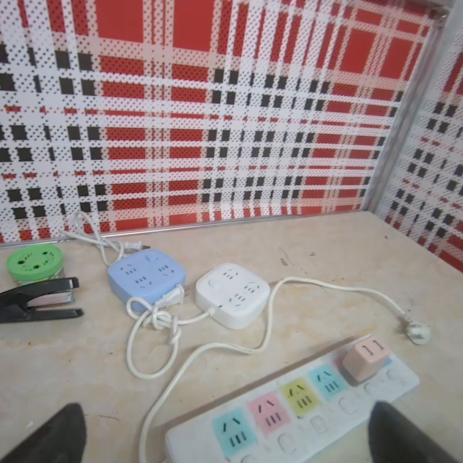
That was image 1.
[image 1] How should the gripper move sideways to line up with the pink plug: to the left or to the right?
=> right
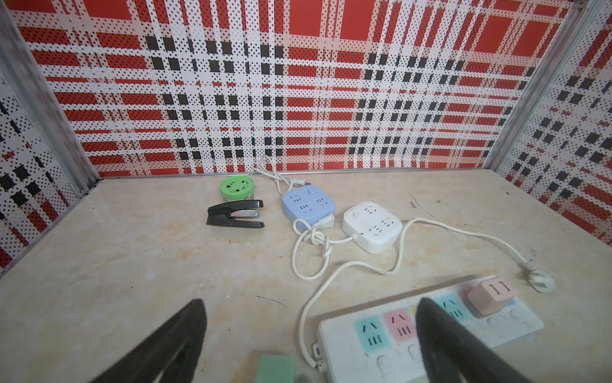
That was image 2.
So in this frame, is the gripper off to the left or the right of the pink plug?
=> left
